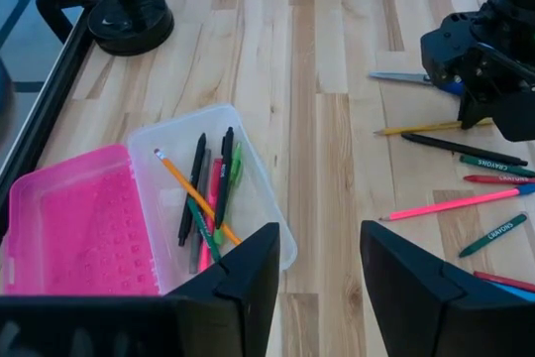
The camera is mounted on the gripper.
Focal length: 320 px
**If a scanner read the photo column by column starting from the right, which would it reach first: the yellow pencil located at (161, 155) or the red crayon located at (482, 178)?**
the red crayon

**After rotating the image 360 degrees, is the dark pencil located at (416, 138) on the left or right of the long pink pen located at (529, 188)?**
left

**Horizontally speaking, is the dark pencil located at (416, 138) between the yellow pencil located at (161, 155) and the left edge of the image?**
no

